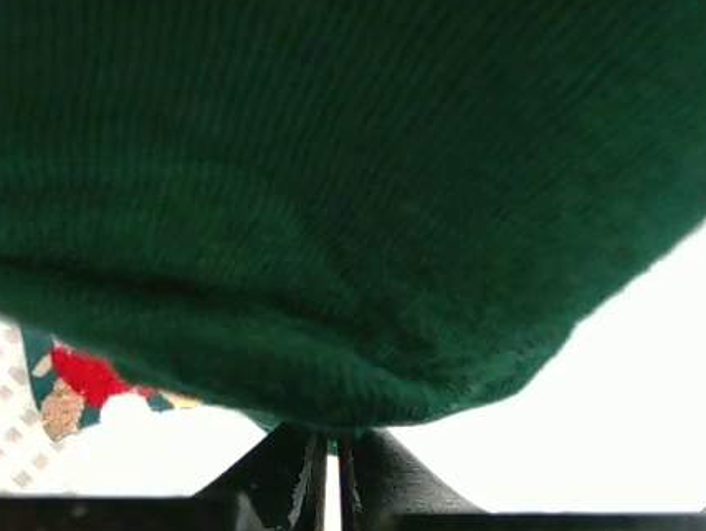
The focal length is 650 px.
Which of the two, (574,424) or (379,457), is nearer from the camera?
(379,457)

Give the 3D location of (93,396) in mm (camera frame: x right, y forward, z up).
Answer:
(-111, 272, -56)

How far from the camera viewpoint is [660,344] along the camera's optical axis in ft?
1.173

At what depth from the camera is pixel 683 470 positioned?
34.0 cm

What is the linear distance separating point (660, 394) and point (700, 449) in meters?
0.036

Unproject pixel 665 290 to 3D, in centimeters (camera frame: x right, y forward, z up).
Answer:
(17.6, 36.8, -1.4)

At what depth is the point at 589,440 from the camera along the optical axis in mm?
331

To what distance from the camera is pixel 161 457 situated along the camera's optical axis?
0.273 m

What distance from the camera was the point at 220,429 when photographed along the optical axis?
0.929 ft

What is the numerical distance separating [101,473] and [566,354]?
0.235 meters

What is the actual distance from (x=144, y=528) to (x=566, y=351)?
1.097 ft

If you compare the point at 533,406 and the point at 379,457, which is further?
the point at 533,406

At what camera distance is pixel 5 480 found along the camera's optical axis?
0.256 m

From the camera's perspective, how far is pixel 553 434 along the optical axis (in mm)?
327

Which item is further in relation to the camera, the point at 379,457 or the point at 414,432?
the point at 414,432

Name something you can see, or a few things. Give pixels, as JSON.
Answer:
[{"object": "dark green sock", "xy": [295, 153]}]

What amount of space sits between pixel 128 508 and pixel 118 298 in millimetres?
55

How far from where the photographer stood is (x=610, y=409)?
0.339m
